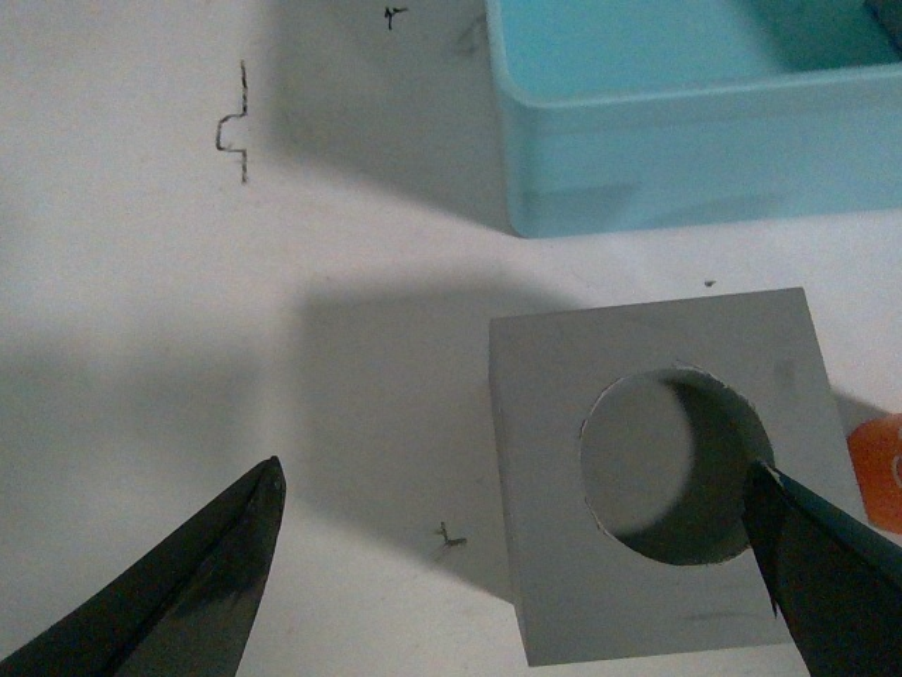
<question>How close are the fingertips to the round-recess cube seen at <551, 423>, distance-wise?</question>
<answer>0.051m</answer>
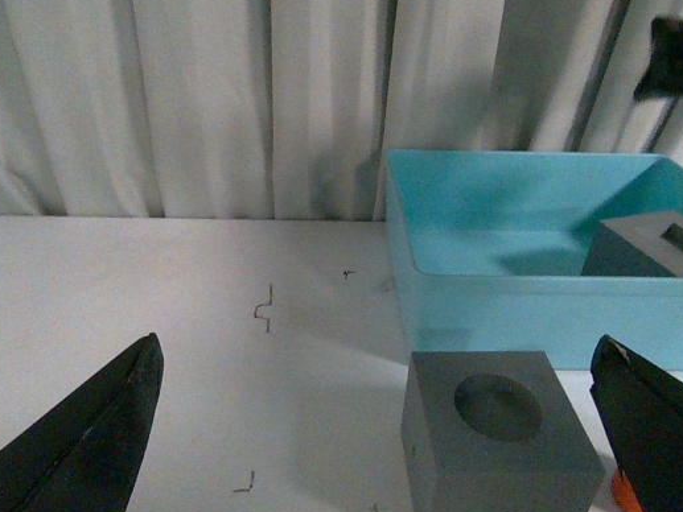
<question>How close are the fingertips to the round-recess cube, distance-wise?</question>
<answer>0.225m</answer>
